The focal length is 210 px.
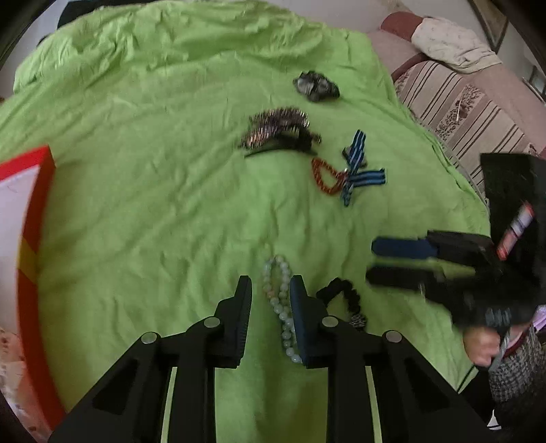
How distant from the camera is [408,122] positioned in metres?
0.456

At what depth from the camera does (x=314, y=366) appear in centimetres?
6.5

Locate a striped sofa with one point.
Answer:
(470, 102)

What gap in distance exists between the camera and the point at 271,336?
0.377ft

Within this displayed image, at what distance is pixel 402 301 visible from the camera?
153mm

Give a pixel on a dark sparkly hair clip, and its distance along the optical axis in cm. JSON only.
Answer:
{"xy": [279, 131], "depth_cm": 20.4}

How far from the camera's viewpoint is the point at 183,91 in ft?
0.813

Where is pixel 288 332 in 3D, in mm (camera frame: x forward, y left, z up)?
(118, -11, -64)

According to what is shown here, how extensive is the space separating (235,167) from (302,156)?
8.3 cm

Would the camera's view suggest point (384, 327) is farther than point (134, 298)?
Yes

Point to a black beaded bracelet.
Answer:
(347, 295)

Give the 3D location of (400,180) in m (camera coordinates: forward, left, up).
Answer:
(0.286, -0.208, 0.077)

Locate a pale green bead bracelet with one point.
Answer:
(281,307)

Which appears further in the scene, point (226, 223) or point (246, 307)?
point (226, 223)

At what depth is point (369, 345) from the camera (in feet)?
0.213

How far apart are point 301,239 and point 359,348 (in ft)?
0.364

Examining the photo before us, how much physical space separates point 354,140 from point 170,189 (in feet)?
0.967

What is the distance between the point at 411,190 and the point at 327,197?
18.3cm

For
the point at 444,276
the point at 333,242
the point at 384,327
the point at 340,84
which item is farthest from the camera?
the point at 340,84

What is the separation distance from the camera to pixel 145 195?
143 mm

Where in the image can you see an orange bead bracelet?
(325, 177)

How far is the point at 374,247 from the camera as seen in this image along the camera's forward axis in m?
0.166

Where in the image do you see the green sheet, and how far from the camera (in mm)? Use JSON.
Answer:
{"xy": [153, 170], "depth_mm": 158}
